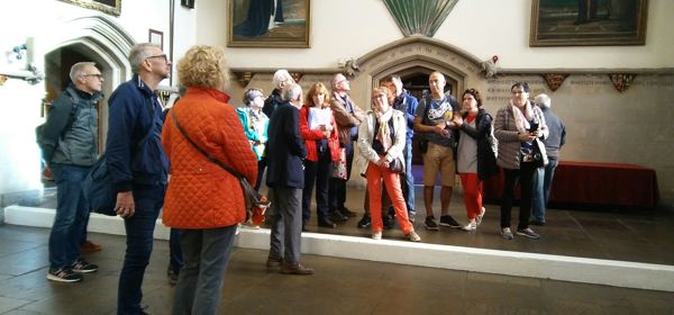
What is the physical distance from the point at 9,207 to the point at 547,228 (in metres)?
5.69

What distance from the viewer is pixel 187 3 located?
30.0 ft

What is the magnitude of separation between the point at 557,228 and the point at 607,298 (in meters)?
2.25

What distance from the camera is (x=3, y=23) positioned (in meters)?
5.71

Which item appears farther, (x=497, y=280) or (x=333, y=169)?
(x=333, y=169)

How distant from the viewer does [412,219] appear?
5.39m

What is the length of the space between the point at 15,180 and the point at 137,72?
429 centimetres

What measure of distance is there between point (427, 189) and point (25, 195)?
15.1 feet

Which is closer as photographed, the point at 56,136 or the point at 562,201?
the point at 56,136

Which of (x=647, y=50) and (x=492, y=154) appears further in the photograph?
(x=647, y=50)

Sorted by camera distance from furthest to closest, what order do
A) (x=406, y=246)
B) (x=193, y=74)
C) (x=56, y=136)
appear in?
(x=406, y=246) > (x=56, y=136) > (x=193, y=74)

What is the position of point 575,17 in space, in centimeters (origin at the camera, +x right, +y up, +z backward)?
(371, 217, -794)

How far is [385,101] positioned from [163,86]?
16.5ft

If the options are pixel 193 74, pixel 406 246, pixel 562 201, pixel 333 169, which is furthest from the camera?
pixel 562 201

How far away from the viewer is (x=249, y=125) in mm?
4797

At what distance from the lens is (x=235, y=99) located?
9484 millimetres

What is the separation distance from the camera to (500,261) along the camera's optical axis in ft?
13.0

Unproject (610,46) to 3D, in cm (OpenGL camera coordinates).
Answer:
(419, 169, -782)

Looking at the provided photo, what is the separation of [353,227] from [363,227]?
102 mm

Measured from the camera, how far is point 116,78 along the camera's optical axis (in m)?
7.90

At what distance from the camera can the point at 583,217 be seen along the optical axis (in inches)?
256

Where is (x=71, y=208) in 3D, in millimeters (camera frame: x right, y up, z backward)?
(-1811, -348, -3484)

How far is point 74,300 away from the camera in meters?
3.08
